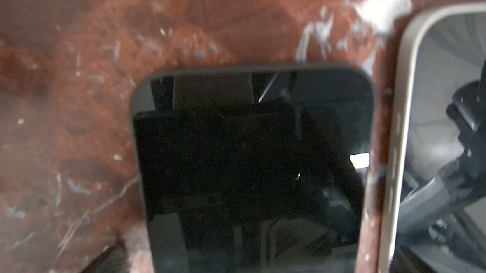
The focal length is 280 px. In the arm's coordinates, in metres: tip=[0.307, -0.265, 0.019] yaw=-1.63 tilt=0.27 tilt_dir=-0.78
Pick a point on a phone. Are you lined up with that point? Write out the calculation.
Phone: at (248, 193)
Spot straight below the gripper: (256, 255)
Error right in the image ≈ -0.002 m
Error up in the image ≈ 0.024 m
Image right, in the arm's axes = (cos(yaw), sin(yaw)) = (cos(-1.63), sin(-1.63)) = (-0.059, -0.998)
Image up, in the arm's axes = (-sin(yaw), cos(yaw)) = (0.998, -0.059)
Move = error right * image right + error up * image up = -0.002 * (-0.059, -0.998) + 0.024 * (0.998, -0.059) = (0.024, 0.001) m
New position = tip + move = (0.307, -0.265) + (0.024, 0.001) = (0.331, -0.264) m
Distance to move = sqrt(0.024^2 + 0.001^2) = 0.024 m
Lined up (within 0.02 m)? 0.024 >= 0.02, so no
